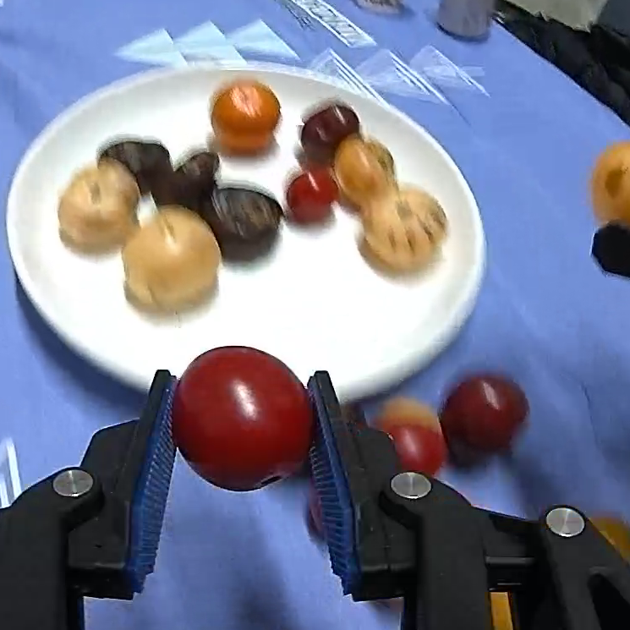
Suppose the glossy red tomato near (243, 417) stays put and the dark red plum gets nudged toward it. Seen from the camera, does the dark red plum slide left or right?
Left

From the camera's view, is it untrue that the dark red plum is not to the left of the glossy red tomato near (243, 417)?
No

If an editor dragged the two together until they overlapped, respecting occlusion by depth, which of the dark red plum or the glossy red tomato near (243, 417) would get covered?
The dark red plum

